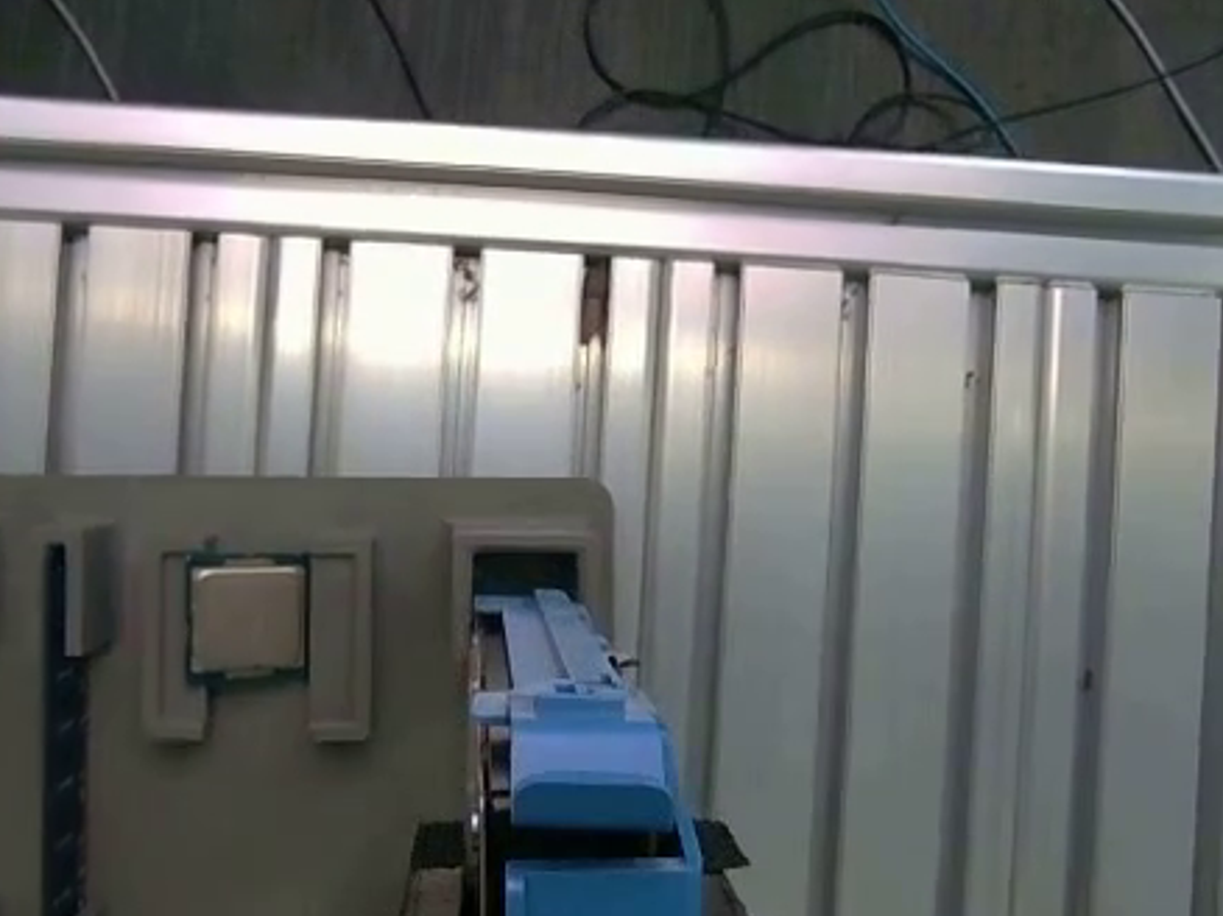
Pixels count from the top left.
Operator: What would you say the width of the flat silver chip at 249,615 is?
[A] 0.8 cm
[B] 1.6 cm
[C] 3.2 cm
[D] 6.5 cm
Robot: C
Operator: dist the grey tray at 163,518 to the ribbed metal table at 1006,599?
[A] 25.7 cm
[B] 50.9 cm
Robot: A
